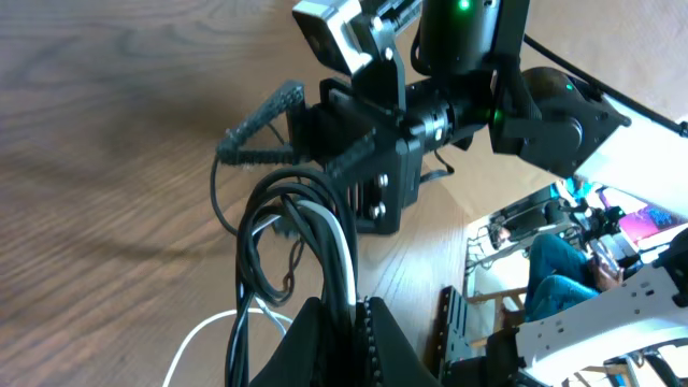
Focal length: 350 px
estimated depth of the spot at pixel [388, 163]	190 mm
estimated depth of the spot at pixel [619, 228]	2029 mm
estimated depth of the spot at pixel [120, 95]	412 mm
estimated depth of the spot at pixel [68, 160]	337 mm
estimated depth of the spot at pixel [671, 108]	741 mm
estimated depth of the spot at pixel [397, 267]	644 mm
depth reading for the spot at pixel [38, 359]	257 mm
the spot at pixel [619, 228]–the spot at pixel [68, 160] distance	2537 mm
